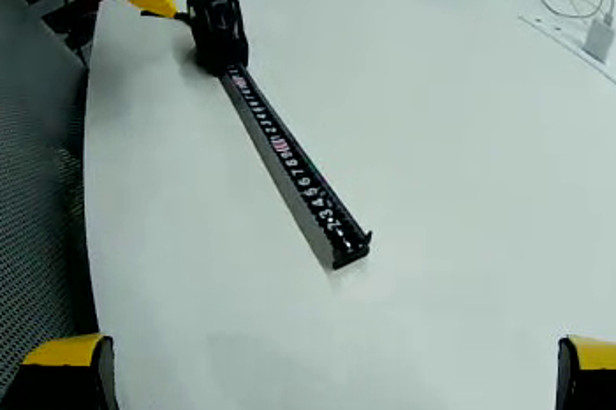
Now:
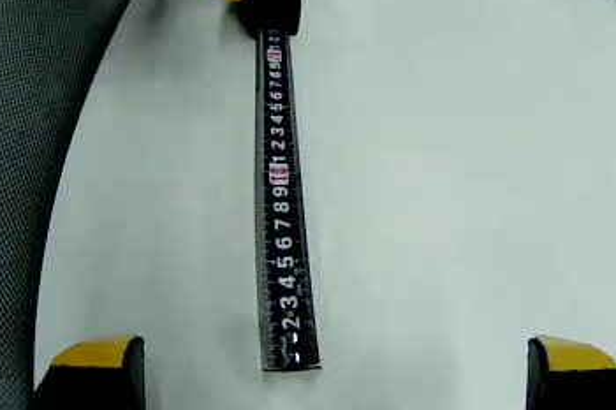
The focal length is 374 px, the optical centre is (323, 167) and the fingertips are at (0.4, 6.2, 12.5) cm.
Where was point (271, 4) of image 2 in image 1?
[219, 47]
